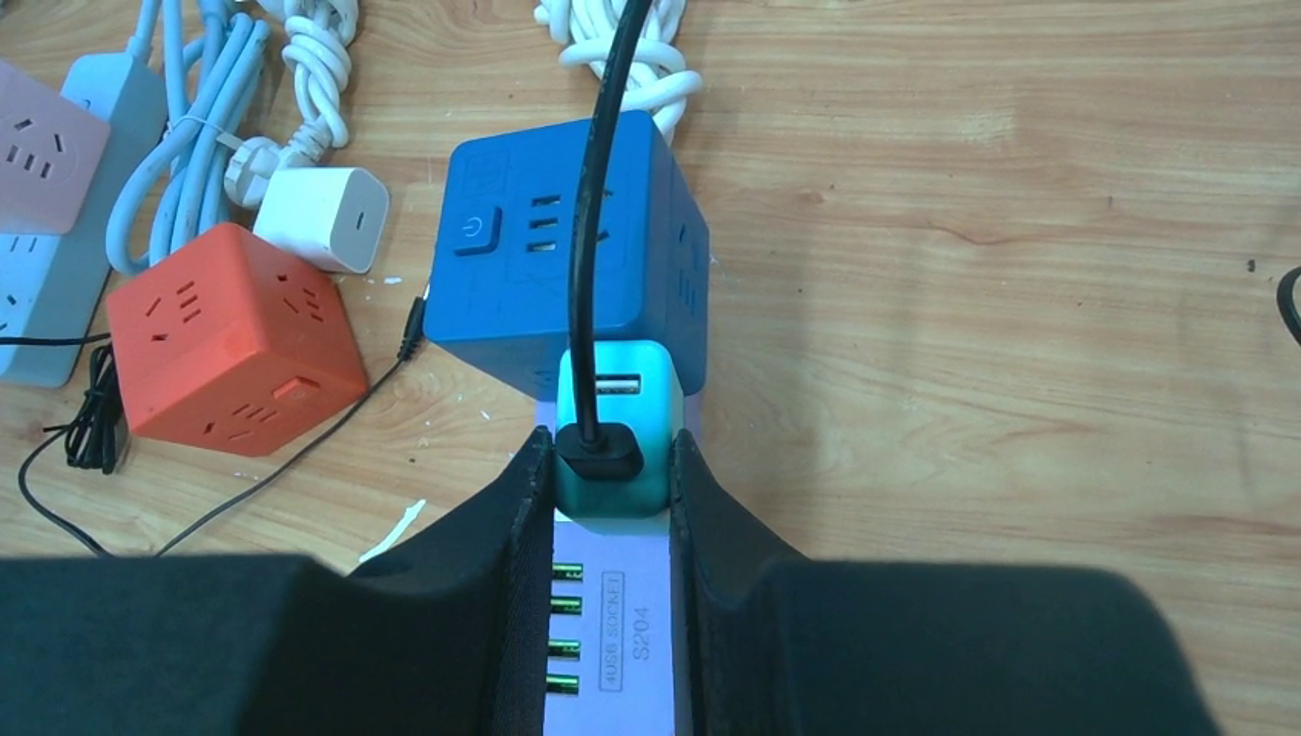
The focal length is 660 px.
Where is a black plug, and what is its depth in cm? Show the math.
Position in the image: (608, 460)
Opposite edges: (557, 451), (640, 451)
Size in the image = 640 − 557 = 83 px
Physical size ≈ 1.7 cm
Depth = focal length × physical size ÷ size in the image = 660 × 1.7 ÷ 83 = 13.5 cm
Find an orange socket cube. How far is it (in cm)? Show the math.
Position in the image: (241, 368)
Opposite edges: (126, 411), (333, 284)
Size in the image = √((333 − 126)² + (411 − 284)²) = 243 px
Physical size ≈ 8.7 cm
Depth = focal length × physical size ÷ size in the image = 660 × 8.7 ÷ 243 = 23.6 cm
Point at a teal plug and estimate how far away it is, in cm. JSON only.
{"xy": [638, 390], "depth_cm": 14.3}
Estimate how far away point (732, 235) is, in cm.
25.0
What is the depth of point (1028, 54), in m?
0.240
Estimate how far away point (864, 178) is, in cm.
24.3
